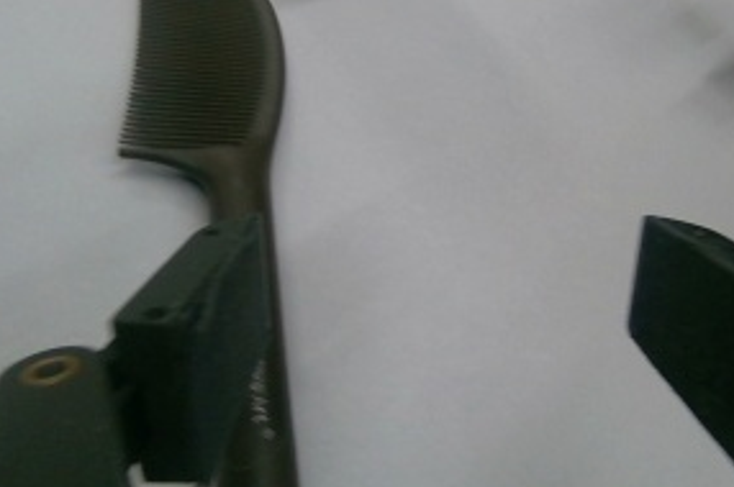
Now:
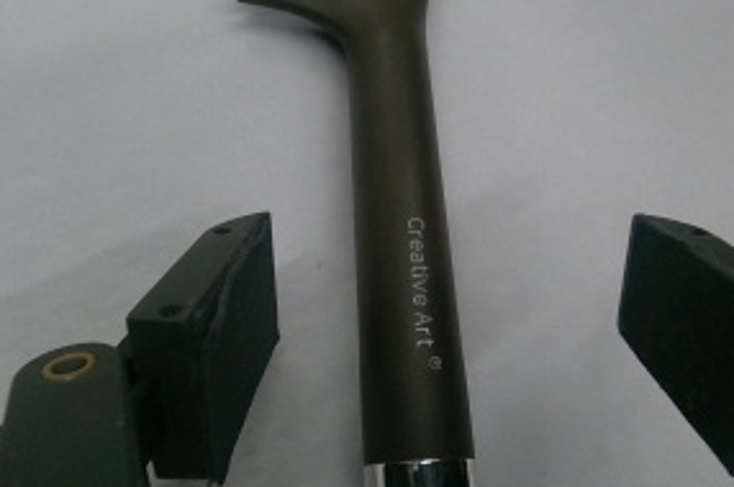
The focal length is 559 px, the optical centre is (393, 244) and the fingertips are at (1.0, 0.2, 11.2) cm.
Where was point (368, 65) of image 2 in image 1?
[224, 204]
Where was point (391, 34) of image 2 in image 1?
[243, 180]
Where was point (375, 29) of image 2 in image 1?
[230, 175]
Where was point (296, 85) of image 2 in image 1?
[166, 221]
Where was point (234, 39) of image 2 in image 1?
[116, 185]
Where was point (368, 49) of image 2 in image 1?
[224, 192]
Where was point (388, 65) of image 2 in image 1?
[239, 204]
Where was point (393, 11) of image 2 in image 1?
[245, 161]
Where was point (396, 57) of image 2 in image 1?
[245, 198]
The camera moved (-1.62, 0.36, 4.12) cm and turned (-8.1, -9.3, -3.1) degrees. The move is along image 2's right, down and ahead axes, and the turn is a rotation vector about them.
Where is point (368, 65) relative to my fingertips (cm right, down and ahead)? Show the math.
Same point in image 1: (224, 204)
Lens distortion: small
Without the rotation = (224, 204) rotated by (8.1, 9.3, 3.1) degrees = (321, 119)
Shift in y = 119 - 65 = 54 px
Pixels from centre = 119 - 244 = -125 px
Depth = (focal length * move down - pixels from centre * move ahead) / shift = (559 * 0.36 - (-125) * 4.12) / 54 = (201.24 - (-515)) / 54 = 716.24 / 54 = 13.3 cm
Right of the camera = (x - centre x) * depth / focal length = (368 - 393) * 13.3 / 559 = -0.6 cm
Down from the camera = (y - centre y) * depth / focal length = (65 - 244) * 13.3 / 559 = -4.3 cm
Offset = (right, down, depth) - fingertips = (-0.6, -4.3, 13.3) - (1.0, 0.2, 11.2) = (-1.6, -4.5, 2.1) cm
Between the fingers? no
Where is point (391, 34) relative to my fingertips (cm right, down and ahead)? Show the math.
Same point in image 1: (243, 180)
Lens distortion: small
Without the rotation = (243, 180) rotated by (8.1, 9.3, 3.1) degrees = (340, 95)
Shift in y = 95 - 34 = 61 px
Pixels from centre = 95 - 244 = -149 px
Depth = (focal length * move down - pixels from centre * move ahead) / shift = (559 * 0.36 - (-149) * 4.12) / 61 = (201.24 - (-613.88)) / 61 = 815.12 / 61 = 13.4 cm
Right of the camera = (x - centre x) * depth / focal length = (391 - 393) * 13.4 / 559 = 0.0 cm
Down from the camera = (y - centre y) * depth / focal length = (34 - 244) * 13.4 / 559 = -5.0 cm
Offset = (right, down, depth) - fingertips = (0.0, -5.0, 13.4) - (1.0, 0.2, 11.2) = (-1.0, -5.2, 2.2) cm
Between the fingers? no
